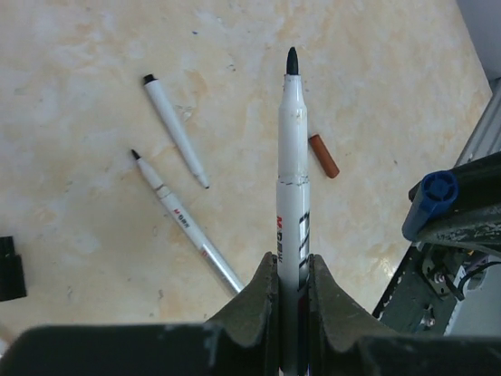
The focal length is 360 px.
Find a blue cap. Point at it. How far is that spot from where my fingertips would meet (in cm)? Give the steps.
Where the fingertips would meet: at (296, 263), depth ≈ 14.9 cm
Blue cap: at (438, 192), depth ≈ 11.9 cm
Forward = object depth - fingertip depth = 11.9 - 14.9 = -3.0 cm
Right of the fingertips ≈ 4.8 cm
Down from the fingertips ≈ -2.8 cm
Distance = √(forward² + right² + down²) = √((-3.0)² + 4.8² + (-2.8)²) = 6.3 cm
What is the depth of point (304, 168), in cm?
10.1
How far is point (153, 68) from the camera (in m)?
0.242
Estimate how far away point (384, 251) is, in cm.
38.8
